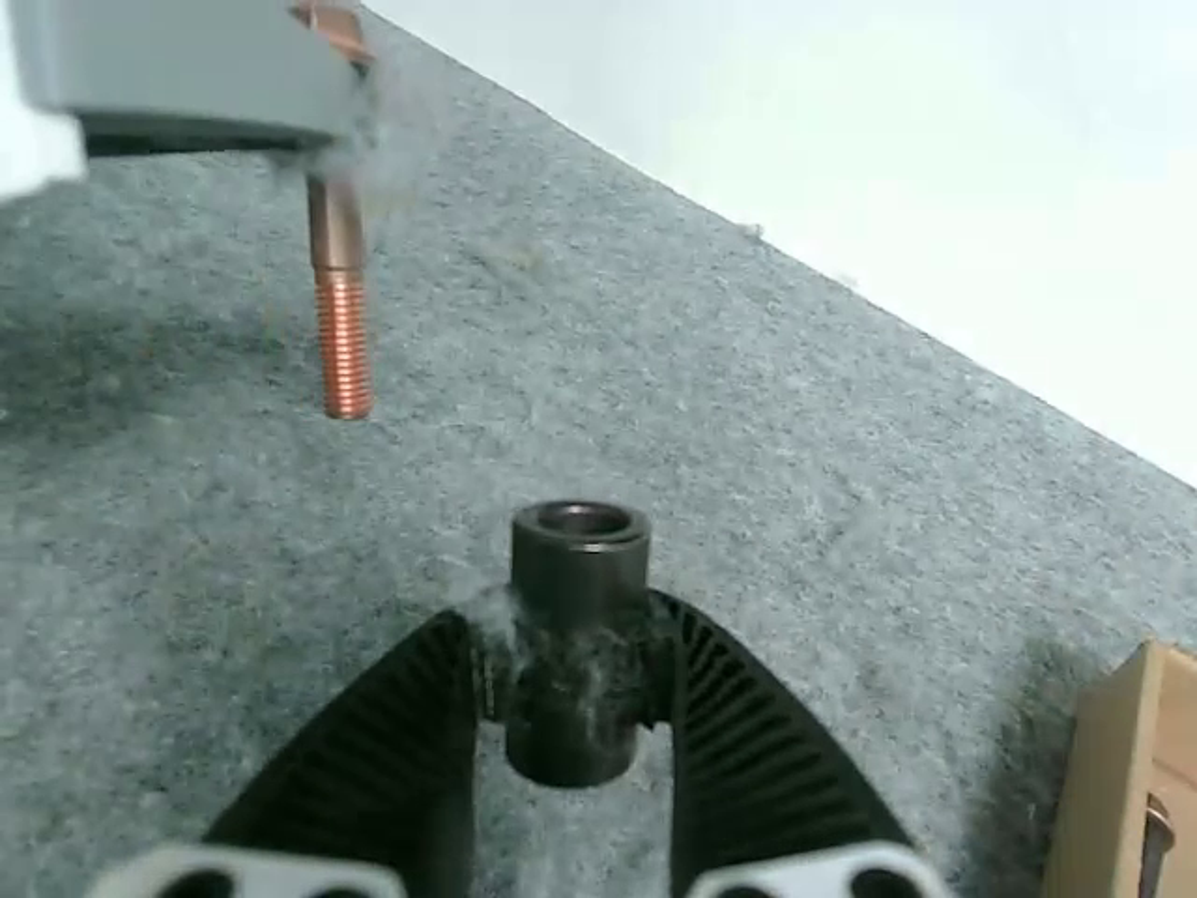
Prompt: How wide do my fingers need to spread to hold the dark sleeve at (x=576, y=627)?
(a) 26 mm
(b) 38 mm
Response: a

Prompt: How long is the dark sleeve at (x=576, y=627)?
(a) 62 mm
(b) 99 mm
(c) 38 mm
(d) 160 mm
Response: c

Prompt: What's the depth to the bolt at (x=339, y=302)?
(a) 163 mm
(b) 293 mm
Response: a

